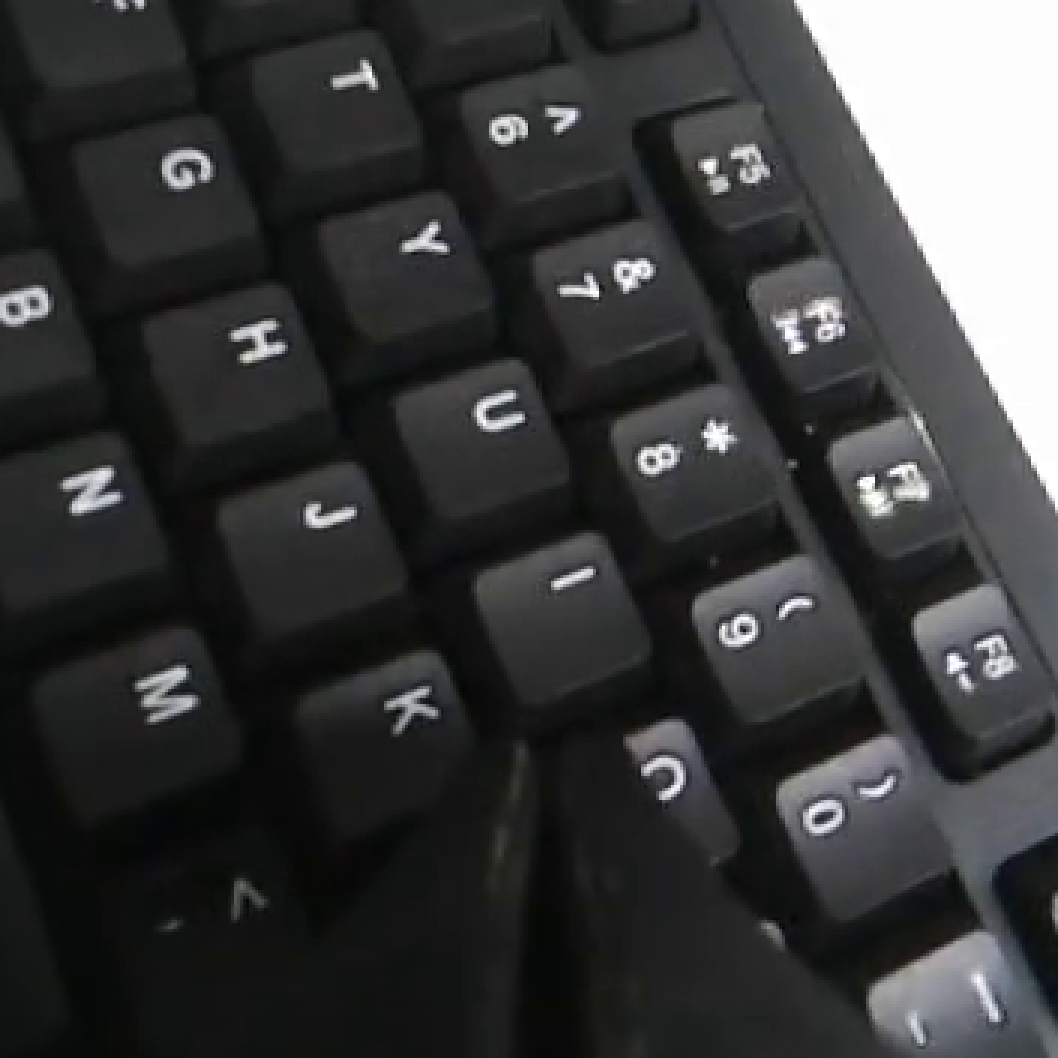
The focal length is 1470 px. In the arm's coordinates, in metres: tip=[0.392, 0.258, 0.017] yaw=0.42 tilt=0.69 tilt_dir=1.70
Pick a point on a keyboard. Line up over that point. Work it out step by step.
Keyboard: at (223, 337)
Spot straight below the gripper: (514, 925)
Gap right in the picture ~ -0.029 m
Gap up in the picture ~ 0.053 m
Picture right, in the arm's axes = (cos(yaw), sin(yaw)) = (cos(0.42), sin(0.42)) = (0.913, 0.408)
Picture up, in the arm's axes = (-sin(yaw), cos(yaw)) = (-0.408, 0.913)
Move = gap right * picture right + gap up * picture up = -0.029 * (0.913, 0.408) + 0.053 * (-0.408, 0.913) = (-0.048, 0.037) m
New position = tip + move = (0.392, 0.258) + (-0.048, 0.037) = (0.344, 0.295) m
Distance to move = sqrt((-0.048)**2 + 0.037**2) = 0.061 m
Lined up before the move (within 0.02 m)? 0.061 >= 0.02, so no
